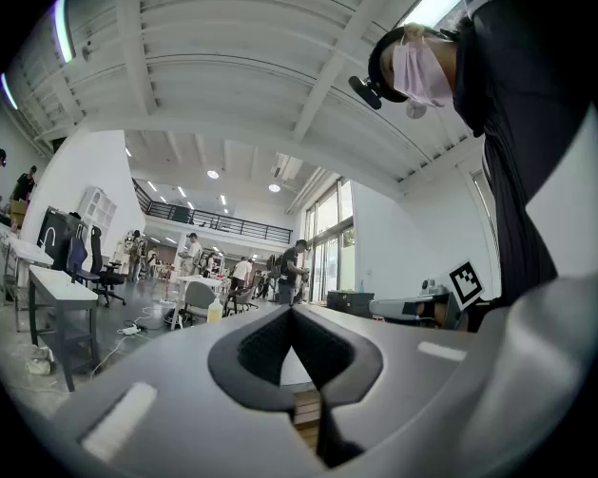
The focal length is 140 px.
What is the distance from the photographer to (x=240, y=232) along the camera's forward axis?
6.901 m

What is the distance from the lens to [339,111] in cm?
118.2

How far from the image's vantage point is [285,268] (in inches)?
90.33

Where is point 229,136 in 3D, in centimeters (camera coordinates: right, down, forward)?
(-77.1, -115.0, 128.5)

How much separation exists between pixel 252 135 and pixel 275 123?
33.6cm

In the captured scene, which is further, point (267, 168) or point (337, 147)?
point (267, 168)

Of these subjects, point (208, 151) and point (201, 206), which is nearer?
point (208, 151)

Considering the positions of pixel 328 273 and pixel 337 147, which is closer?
pixel 337 147

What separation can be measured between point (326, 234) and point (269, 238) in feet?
11.135

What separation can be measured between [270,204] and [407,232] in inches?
263.43

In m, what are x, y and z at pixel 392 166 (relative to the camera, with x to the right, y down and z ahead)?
(1.449, -1.106, 1.847)

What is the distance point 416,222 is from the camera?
6.154 feet

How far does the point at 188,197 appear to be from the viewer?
6.729m

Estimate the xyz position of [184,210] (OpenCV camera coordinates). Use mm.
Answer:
(-5740, -1411, 5946)

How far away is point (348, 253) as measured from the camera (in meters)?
3.912

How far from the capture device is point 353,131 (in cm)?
140.7

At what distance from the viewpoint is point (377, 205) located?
8.891ft

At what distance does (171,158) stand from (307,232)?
7.981 metres

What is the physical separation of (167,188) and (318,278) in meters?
9.004

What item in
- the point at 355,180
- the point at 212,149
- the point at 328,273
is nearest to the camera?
the point at 355,180

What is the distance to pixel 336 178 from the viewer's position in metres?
4.954

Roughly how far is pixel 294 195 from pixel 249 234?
128.43 inches

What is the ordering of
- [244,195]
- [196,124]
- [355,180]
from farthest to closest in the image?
[244,195] > [355,180] > [196,124]
